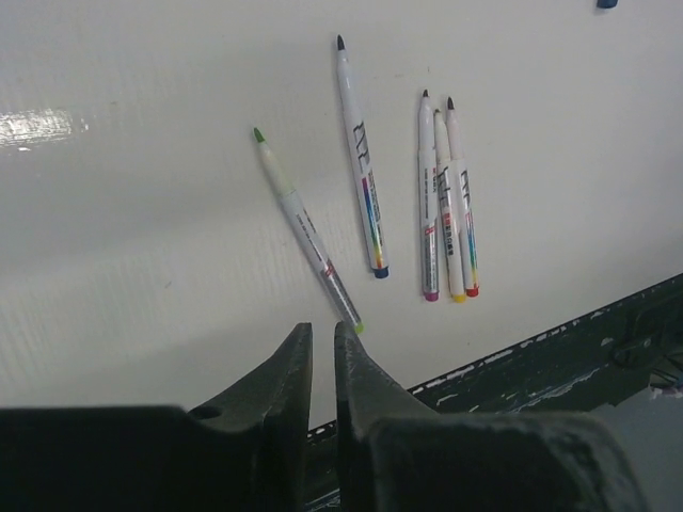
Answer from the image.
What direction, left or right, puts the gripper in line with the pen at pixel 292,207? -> Left.
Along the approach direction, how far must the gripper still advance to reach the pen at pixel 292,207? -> 3.5 inches.
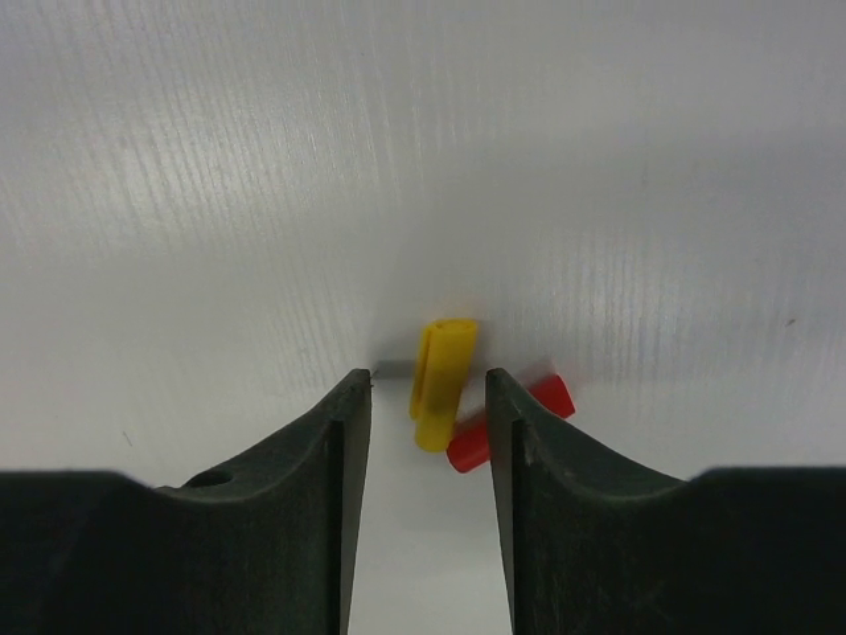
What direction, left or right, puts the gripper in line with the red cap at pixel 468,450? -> Right.
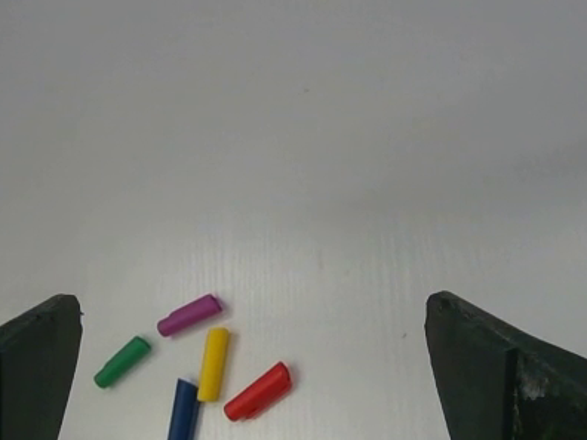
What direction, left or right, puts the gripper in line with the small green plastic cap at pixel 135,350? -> Left.
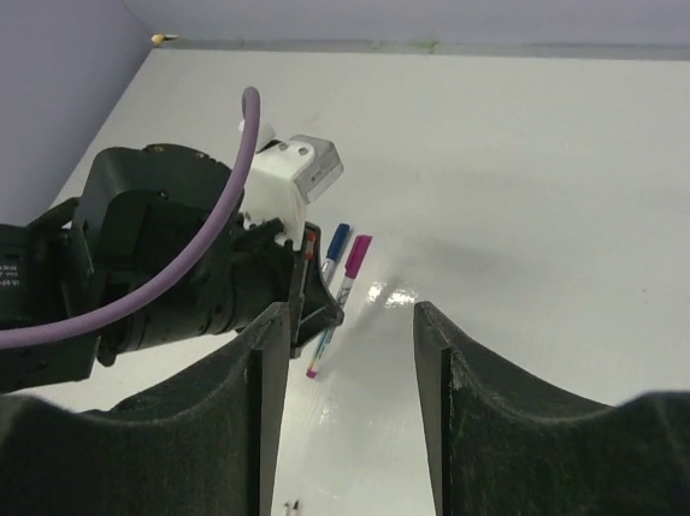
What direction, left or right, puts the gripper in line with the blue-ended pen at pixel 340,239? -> Left.
